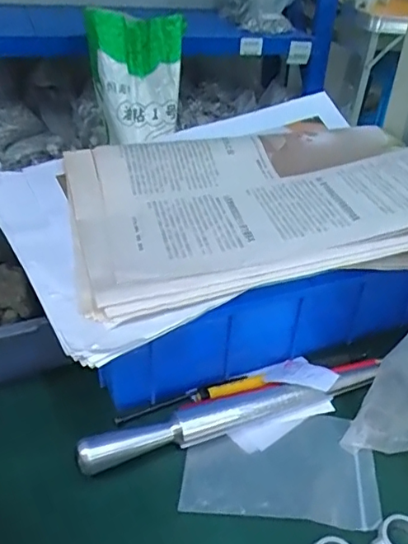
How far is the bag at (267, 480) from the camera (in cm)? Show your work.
Edge pixels: (185, 458), (377, 479)
Actual size ≈ 12.6 cm
Size in pixels = √((377 - 185)² + (479 - 458)²) = 193 px
Focal length ≈ 540 px
Depth = focal length × actual size / size in pixels = 540 × 12.6 / 193 = 35.3 cm
